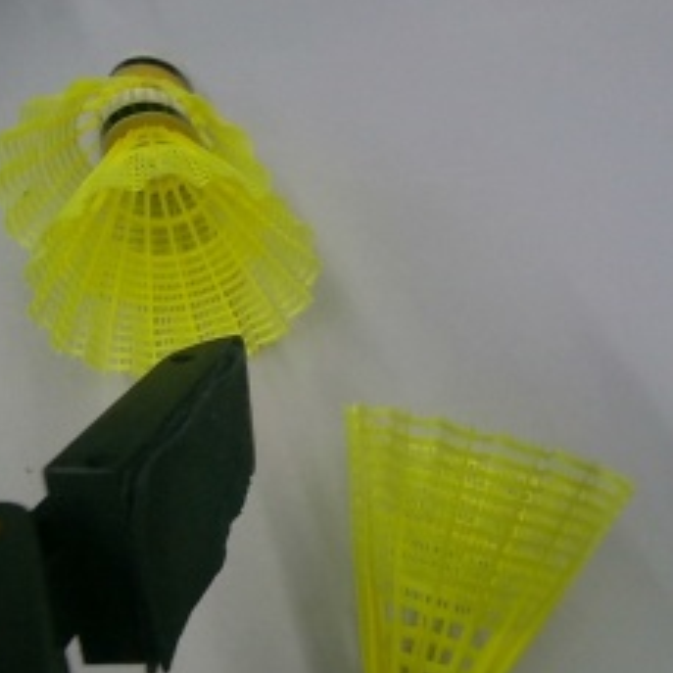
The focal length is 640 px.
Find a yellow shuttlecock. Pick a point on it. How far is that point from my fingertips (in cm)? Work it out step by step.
Where the fingertips would meet: at (484, 366), depth ≈ 11.2 cm
Yellow shuttlecock: at (483, 512), depth ≈ 16.6 cm
Forward = object depth − fingertip depth = 16.6 − 11.2 = 5.4 cm
Right of the fingertips ≈ 0.4 cm
Down from the fingertips ≈ 4.1 cm
Total distance = √(forward² + right² + down²) = √(5.4² + 0.4² + 4.1²) = 6.8 cm
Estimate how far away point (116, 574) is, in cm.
6.5
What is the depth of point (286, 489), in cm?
16.3
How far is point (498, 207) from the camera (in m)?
0.219
